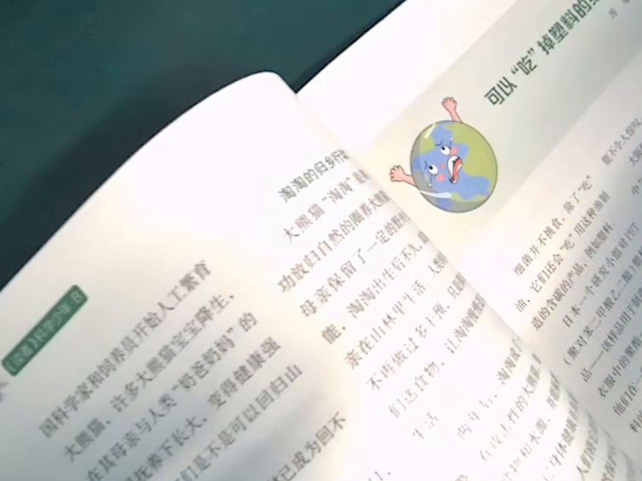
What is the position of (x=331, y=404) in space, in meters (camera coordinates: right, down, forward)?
(0.004, 0.040, 0.158)

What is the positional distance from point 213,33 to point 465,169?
0.099m

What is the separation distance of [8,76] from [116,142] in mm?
39

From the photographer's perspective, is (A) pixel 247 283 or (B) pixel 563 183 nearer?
(A) pixel 247 283

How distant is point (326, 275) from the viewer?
6.36 inches

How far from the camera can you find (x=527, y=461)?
16.1 centimetres

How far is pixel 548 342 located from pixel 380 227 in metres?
0.075

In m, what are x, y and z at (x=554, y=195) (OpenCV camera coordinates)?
(0.087, -0.015, 0.199)

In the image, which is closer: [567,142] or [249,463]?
[249,463]

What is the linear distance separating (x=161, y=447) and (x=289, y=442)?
0.031 meters

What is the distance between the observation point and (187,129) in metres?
0.167

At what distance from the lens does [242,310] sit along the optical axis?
0.160 metres

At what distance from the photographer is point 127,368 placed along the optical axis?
0.160 m

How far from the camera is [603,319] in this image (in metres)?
0.195

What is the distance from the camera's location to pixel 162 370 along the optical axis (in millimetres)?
160

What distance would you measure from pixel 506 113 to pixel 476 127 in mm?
14

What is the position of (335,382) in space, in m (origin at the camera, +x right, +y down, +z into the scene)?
(0.005, 0.035, 0.159)

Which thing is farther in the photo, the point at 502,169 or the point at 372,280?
the point at 502,169

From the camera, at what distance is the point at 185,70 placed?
0.671 feet

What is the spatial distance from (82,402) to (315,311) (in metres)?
0.060

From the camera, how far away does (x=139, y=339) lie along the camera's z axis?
0.160m
